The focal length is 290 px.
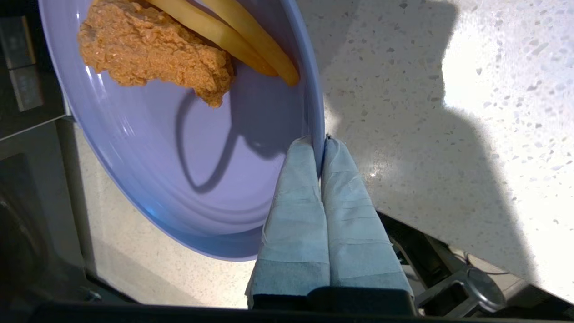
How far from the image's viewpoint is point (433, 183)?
0.218 meters

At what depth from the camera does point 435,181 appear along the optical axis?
0.217m

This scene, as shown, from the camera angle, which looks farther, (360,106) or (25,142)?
(25,142)

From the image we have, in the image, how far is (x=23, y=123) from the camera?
0.738ft

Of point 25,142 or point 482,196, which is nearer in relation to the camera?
point 482,196

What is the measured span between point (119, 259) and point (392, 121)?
44.5cm

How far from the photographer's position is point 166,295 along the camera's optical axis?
0.455 m

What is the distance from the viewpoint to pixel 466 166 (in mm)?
203

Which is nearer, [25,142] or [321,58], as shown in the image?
[321,58]

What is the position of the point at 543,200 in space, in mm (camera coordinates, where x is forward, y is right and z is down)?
(196, 174, 26)

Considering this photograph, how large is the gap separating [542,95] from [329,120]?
0.128 metres

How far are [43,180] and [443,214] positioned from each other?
1.329 ft

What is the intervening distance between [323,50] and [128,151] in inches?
5.91

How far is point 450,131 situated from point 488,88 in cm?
3.4

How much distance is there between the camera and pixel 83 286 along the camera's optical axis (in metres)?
0.503

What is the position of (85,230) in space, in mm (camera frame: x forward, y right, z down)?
(433, -298, 102)

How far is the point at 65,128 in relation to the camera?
0.328 meters

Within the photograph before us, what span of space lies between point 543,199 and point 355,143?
0.130 metres

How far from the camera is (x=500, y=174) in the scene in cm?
19.8

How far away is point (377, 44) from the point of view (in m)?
0.186

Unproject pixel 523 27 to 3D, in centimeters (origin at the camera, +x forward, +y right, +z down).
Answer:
(15.7, 12.7, -7.2)
